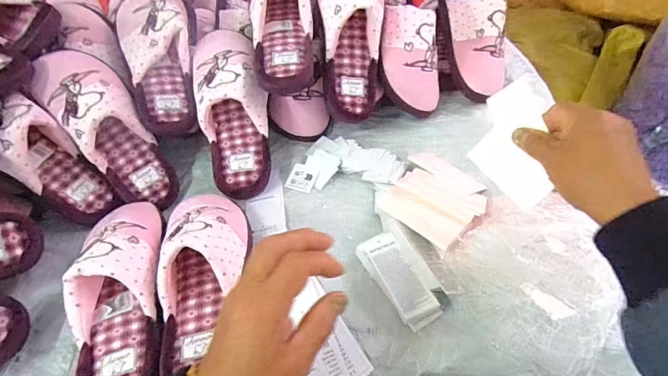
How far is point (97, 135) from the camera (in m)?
0.485
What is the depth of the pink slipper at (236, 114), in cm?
54.7
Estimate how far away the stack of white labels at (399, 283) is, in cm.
43.5
